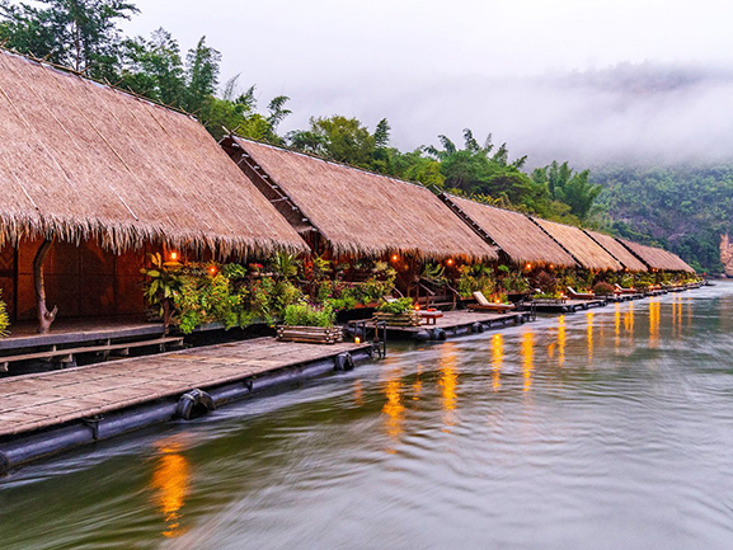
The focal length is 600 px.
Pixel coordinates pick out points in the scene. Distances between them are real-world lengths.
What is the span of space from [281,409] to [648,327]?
16.3 meters

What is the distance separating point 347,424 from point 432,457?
5.34 ft

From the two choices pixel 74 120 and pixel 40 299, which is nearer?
pixel 40 299

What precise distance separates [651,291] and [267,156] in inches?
1459

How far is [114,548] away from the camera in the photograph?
15.0 ft

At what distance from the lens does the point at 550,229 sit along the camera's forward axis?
120 ft

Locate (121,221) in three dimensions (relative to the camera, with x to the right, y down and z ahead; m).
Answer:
(-3.84, -0.84, 9.69)

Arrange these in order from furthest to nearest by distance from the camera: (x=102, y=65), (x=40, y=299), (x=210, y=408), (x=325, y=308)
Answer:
(x=102, y=65) > (x=325, y=308) > (x=40, y=299) > (x=210, y=408)

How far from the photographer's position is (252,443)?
697cm

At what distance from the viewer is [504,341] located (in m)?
16.4

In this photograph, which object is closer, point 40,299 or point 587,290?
point 40,299

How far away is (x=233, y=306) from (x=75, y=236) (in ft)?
11.9

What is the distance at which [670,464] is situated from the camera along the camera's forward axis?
20.0 ft

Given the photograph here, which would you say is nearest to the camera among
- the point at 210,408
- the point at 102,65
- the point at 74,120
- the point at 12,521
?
the point at 12,521

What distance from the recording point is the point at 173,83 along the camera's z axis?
34328 millimetres

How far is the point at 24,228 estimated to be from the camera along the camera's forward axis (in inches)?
334

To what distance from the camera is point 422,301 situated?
22464 mm

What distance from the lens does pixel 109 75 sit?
109 feet

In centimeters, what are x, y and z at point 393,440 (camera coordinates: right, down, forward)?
(33, 197, 714)

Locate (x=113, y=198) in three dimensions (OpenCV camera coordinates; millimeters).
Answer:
(-4082, -1239, 9992)

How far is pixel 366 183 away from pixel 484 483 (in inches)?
627

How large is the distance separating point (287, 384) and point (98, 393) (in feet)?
10.2

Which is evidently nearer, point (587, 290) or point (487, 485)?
point (487, 485)
